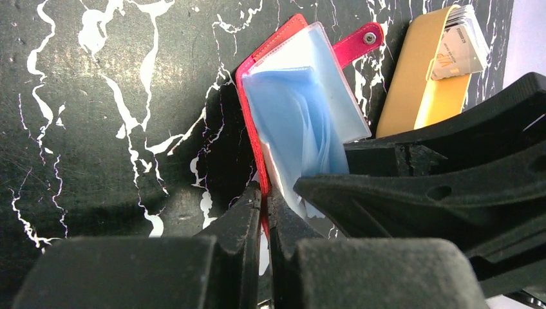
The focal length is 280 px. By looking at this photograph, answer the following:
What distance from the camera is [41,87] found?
0.122 metres

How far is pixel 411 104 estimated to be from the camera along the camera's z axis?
26.3 centimetres

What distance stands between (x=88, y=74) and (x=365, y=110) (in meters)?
0.236

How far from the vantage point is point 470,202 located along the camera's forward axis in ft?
0.336

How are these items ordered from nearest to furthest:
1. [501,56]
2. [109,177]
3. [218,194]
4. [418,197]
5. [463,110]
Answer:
[418,197] < [109,177] < [218,194] < [463,110] < [501,56]

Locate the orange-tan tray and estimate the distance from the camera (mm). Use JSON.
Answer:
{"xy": [412, 77], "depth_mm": 275}

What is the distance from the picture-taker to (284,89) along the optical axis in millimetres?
159

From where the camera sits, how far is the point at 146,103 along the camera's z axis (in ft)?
0.492

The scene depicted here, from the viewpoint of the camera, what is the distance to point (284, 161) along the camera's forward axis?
0.501 ft

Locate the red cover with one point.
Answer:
(248, 116)

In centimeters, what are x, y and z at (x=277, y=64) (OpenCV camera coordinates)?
(0.6, -5.9, 17.7)

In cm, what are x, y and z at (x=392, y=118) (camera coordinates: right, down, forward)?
(12.3, -3.9, 27.4)

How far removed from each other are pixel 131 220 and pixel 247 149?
0.084 meters

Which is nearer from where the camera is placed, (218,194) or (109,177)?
(109,177)

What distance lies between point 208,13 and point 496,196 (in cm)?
16.8

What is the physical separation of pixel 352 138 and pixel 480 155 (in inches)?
2.75

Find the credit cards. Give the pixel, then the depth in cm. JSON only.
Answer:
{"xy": [459, 44], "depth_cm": 28.6}

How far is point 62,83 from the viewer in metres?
0.126

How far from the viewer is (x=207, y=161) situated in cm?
17.6

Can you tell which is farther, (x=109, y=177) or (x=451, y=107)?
(x=451, y=107)
